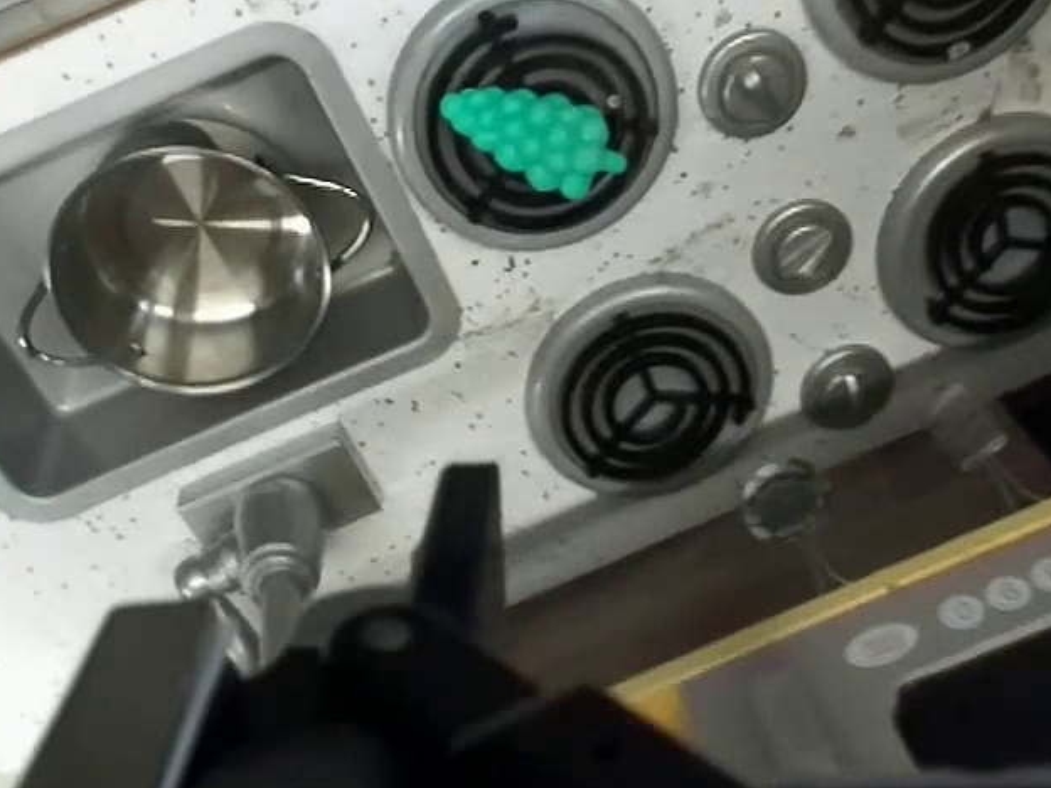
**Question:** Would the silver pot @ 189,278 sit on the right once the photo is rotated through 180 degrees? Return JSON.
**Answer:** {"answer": "yes"}

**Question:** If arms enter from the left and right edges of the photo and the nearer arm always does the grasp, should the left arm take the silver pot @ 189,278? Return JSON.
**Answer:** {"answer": "yes"}

